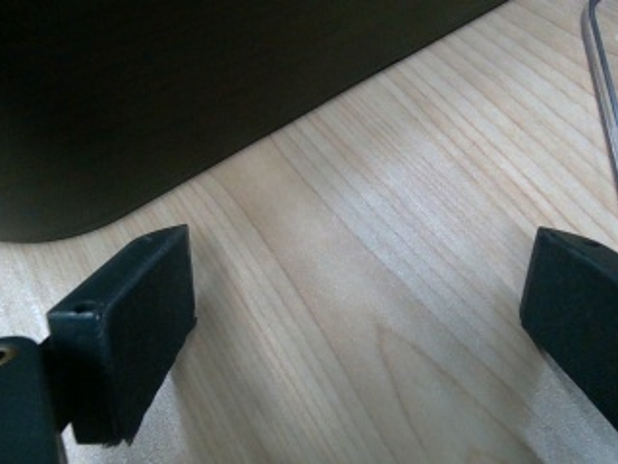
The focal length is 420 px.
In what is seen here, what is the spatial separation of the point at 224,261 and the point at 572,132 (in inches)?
4.30

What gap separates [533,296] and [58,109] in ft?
0.327

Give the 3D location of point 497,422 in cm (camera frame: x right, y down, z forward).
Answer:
(4.0, 4.1, 8.8)

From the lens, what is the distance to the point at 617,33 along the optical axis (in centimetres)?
14.5

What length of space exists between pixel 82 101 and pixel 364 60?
0.080 metres

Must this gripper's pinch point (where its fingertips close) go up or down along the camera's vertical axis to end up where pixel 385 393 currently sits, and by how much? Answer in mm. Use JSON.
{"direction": "down", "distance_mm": 29}

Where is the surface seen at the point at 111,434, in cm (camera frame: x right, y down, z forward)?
(-2.9, 3.0, 6.2)

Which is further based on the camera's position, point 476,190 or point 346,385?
point 476,190

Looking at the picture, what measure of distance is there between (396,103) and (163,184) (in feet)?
0.245

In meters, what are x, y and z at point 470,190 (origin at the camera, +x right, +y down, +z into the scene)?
(0.045, -0.012, 0.116)

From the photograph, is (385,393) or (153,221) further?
(153,221)

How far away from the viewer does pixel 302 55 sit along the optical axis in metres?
0.108

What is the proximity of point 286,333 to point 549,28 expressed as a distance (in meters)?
0.142

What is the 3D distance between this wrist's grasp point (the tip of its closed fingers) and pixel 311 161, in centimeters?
3.0

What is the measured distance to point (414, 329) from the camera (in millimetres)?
98

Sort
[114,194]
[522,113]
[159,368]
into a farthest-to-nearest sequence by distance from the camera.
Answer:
[522,113] > [114,194] > [159,368]

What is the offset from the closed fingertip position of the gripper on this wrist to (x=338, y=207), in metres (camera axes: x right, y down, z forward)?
(-0.003, -0.013, 0.002)

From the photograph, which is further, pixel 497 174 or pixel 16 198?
pixel 497 174

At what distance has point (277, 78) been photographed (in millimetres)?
109

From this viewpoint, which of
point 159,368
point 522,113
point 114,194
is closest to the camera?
point 159,368

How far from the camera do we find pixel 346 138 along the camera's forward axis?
0.125 meters

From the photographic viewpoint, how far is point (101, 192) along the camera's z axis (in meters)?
0.102

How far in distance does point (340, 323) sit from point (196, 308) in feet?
0.115

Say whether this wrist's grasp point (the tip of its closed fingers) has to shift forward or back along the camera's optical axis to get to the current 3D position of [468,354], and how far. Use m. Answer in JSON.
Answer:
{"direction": "back", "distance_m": 0.017}

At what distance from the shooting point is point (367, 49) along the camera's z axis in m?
0.123

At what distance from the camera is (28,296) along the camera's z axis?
0.342 feet

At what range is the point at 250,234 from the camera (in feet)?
0.363
